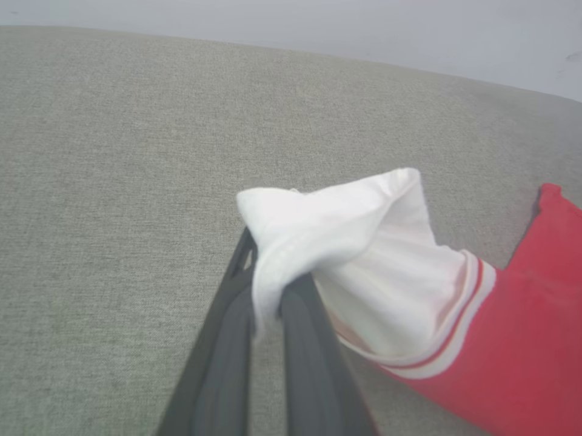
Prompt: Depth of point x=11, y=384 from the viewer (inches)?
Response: 5.4 inches.

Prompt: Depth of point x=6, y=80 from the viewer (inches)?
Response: 9.9 inches.

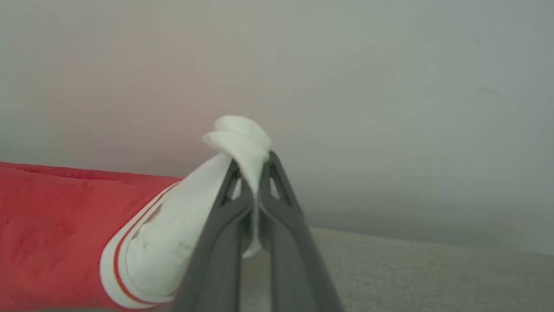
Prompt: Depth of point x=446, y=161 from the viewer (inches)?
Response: 15.0 inches.

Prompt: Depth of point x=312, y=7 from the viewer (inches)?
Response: 11.2 inches.

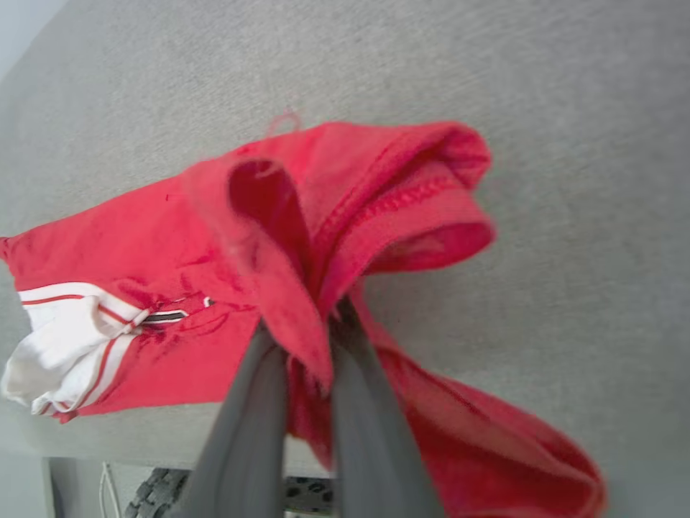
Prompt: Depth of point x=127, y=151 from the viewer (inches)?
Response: 10.2 inches.

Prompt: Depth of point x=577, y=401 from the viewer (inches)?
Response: 6.5 inches.

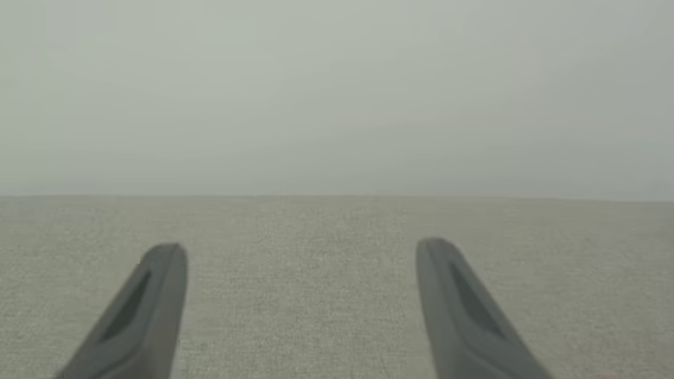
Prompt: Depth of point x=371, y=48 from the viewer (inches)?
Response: 25.6 inches.

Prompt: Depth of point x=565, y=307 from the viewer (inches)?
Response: 14.6 inches.

